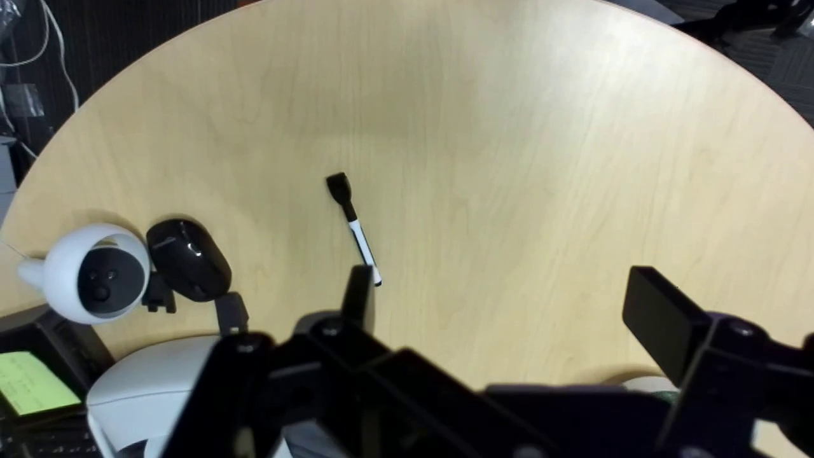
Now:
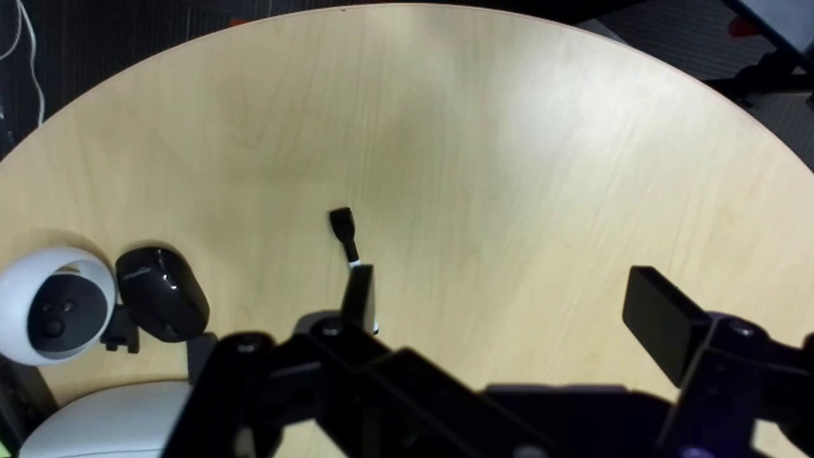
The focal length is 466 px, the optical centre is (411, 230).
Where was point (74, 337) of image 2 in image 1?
[119, 300]
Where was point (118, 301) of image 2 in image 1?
[152, 269]
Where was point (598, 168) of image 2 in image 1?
[574, 118]
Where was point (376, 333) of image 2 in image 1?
[380, 287]
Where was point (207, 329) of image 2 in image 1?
[231, 289]
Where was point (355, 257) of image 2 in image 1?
[353, 217]
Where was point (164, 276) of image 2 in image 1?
[188, 244]
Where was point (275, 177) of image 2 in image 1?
[276, 149]
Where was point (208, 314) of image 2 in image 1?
[231, 276]
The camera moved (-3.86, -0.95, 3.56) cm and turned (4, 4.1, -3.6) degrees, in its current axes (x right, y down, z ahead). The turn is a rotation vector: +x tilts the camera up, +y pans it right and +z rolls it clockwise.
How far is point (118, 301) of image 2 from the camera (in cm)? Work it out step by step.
Same point in image 1: (152, 269)
Lens distortion: small
Without the rotation = (152, 269) rotated by (-4, -4.1, 3.6) degrees = (101, 286)
Disparity in x = 101 - 118 = -17 px
Pixels from centre = 101 - 411 = -310 px
Depth = (focal length * move right - pixels from centre * move ahead) / disparity = (466 * (-3.86) - (-310) * 3.56) / (-17) = (-1798.76 - (-1103.6)) / (-17) = -695.16 / (-17) = 40.9 cm
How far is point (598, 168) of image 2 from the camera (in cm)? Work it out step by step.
Same point in image 1: (574, 118)
Lens distortion: small
Without the rotation = (574, 118) rotated by (-4, -4.1, 3.6) degrees = (541, 163)
Disparity in x = 541 - 598 = -57 px
Pixels from centre = 541 - 411 = 130 px
Depth = (focal length * move right - pixels from centre * move ahead) / disparity = (466 * (-3.86) - 130 * 3.56) / (-57) = (-1798.76 - 462.8) / (-57) = -2261.56 / (-57) = 39.7 cm
